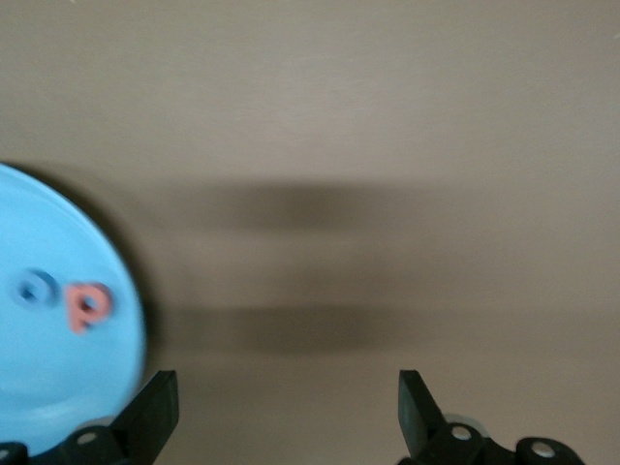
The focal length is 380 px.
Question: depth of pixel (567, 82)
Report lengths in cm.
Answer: 21.9 cm

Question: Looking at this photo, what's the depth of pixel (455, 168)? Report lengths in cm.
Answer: 22.9 cm

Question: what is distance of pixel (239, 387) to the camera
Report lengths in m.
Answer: 0.258 m

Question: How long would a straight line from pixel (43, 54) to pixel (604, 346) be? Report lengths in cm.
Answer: 40.0 cm

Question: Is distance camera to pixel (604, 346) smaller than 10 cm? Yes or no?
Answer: No

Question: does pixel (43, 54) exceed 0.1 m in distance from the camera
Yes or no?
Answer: Yes

